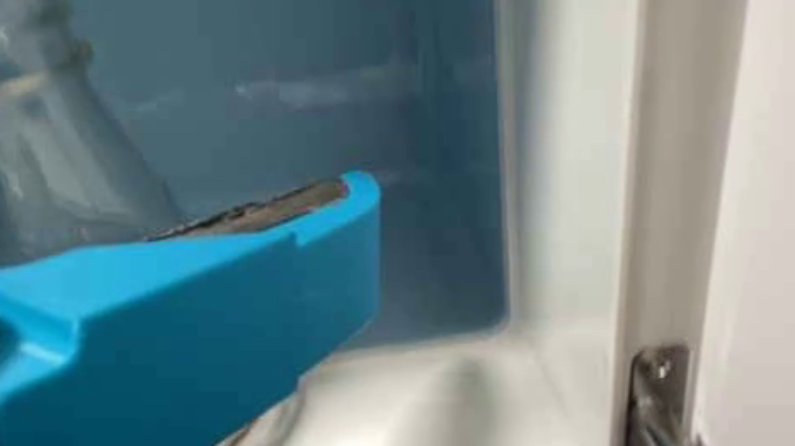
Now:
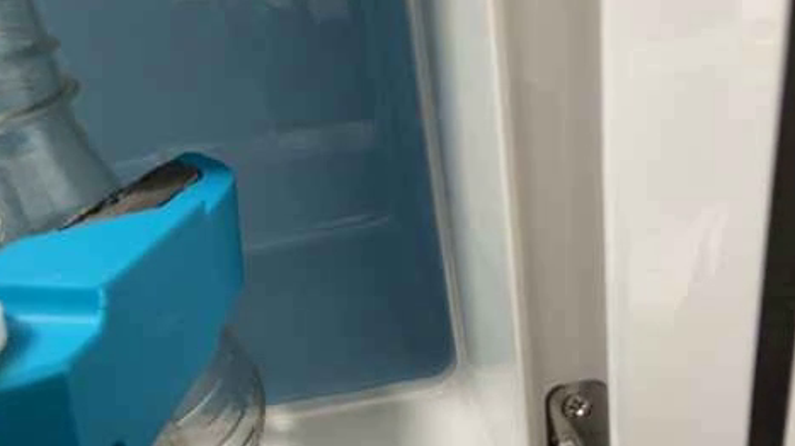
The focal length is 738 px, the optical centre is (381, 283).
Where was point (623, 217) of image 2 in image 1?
[743, 200]
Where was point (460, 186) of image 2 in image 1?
[541, 155]
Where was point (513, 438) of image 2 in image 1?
[587, 395]
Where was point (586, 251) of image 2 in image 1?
[694, 228]
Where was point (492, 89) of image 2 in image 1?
[621, 72]
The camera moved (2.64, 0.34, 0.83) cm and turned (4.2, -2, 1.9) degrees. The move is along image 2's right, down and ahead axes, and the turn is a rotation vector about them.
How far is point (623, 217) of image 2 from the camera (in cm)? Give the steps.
Match in image 1: (743, 200)
Lens distortion: small
With the camera's turn undone = (743, 200) rotated by (-4.2, 2, -1.9) degrees = (771, 241)
Shift in x = 771 − 623 = 148 px
Pixels from centre = 771 − 381 = 390 px
Depth = (focal length × move right − pixels from centre × move ahead) / shift = (738 × 2.64 − 390 × 0.83) / 148 = (1948.32 − 323.7) / 148 = 1624.62 / 148 = 11.0 cm
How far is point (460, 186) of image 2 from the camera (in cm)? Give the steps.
Match in image 1: (541, 155)
Lens distortion: small
With the camera's turn undone = (541, 155) rotated by (-4.2, 2, -1.9) degrees = (563, 204)
Shift in x = 563 − 460 = 103 px
Pixels from centre = 563 − 381 = 182 px
Depth = (focal length × move right − pixels from centre × move ahead) / shift = (738 × 2.64 − 182 × 0.83) / 103 = (1948.32 − 151.06) / 103 = 1797.26 / 103 = 17.4 cm
